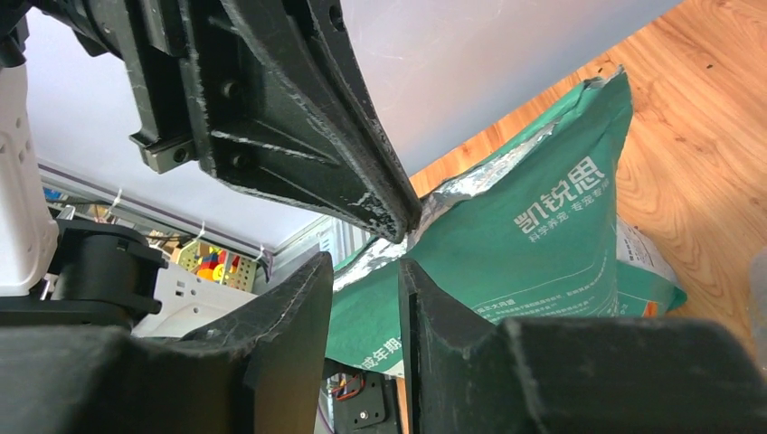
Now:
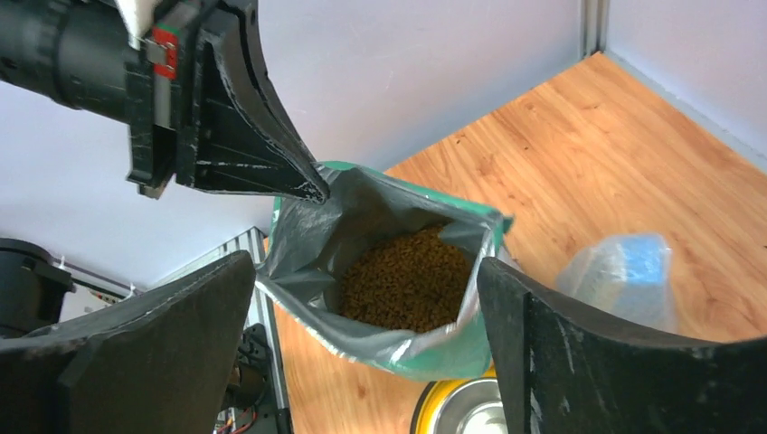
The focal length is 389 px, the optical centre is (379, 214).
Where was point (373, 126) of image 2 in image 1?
[484, 64]
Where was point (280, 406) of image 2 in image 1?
[387, 377]
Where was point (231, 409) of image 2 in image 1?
[342, 373]
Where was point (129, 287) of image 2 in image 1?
[259, 248]
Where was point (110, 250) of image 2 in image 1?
[237, 215]
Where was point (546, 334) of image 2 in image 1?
on the gripper
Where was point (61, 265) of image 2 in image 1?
[202, 230]
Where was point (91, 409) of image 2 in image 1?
on the gripper
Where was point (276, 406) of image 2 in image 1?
[383, 377]
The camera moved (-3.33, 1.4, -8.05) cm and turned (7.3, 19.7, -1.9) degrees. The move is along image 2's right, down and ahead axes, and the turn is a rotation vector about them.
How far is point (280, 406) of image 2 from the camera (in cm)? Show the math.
Same point in image 1: (387, 377)
Lens distortion: small
With the camera's turn undone = (387, 377) rotated by (-7.3, -19.7, 1.9) degrees = (237, 449)
Disparity in x = 237 − 280 = -43 px
Pixels from centre = 237 − 379 = -142 px
Depth = (focal length × move right − pixels from centre × move ahead) / disparity = (389 × (-3.33) − (-142) × (-8.05)) / (-43) = (-1295.37 − 1143.1) / (-43) = -2438.47 / (-43) = 56.7 cm
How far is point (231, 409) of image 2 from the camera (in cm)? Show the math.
Same point in image 1: (342, 373)
Lens distortion: small
With the camera's turn undone = (342, 373) rotated by (-7.3, -19.7, 1.9) degrees = (181, 452)
Disparity in x = 181 − 231 = -50 px
Pixels from centre = 181 − 379 = -198 px
Depth = (focal length × move right − pixels from centre × move ahead) / disparity = (389 × (-3.33) − (-198) × (-8.05)) / (-50) = (-1295.37 − 1593.9) / (-50) = -2889.27 / (-50) = 57.8 cm
